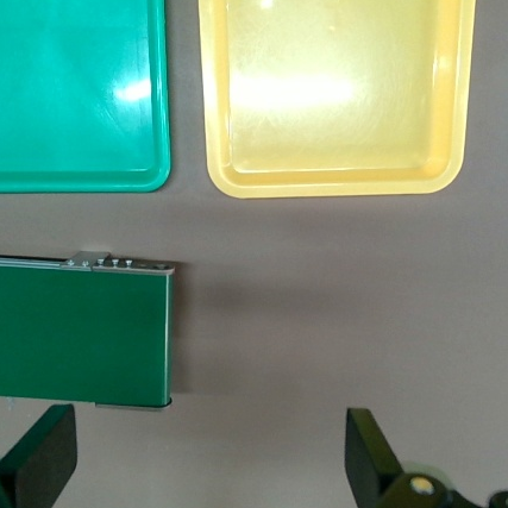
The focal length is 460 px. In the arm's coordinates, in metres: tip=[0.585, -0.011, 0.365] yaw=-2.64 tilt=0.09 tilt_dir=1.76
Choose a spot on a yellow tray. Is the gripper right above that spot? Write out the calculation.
Yellow tray: pixel (336, 64)
Spot straight below the gripper: (241, 238)
Gap right in the image ~ 0.100 m
Gap up in the image ~ 0.185 m
Image right, in the arm's axes = (cos(yaw), sin(yaw)) = (cos(-2.64), sin(-2.64)) = (-0.877, -0.481)
Image up, in the arm's axes = (-sin(yaw), cos(yaw)) = (0.481, -0.877)
Move = gap right * image right + gap up * image up = 0.100 * (-0.877, -0.481) + 0.185 * (0.481, -0.877) = (0.001, -0.210) m
Target = tip + move = (0.585, -0.011) + (0.001, -0.210) = (0.586, -0.221) m
Length of the move = sqrt(0.001**2 + (-0.210)**2) = 0.210 m
Lined up (within 0.02 m)? 0.210 >= 0.02, so no
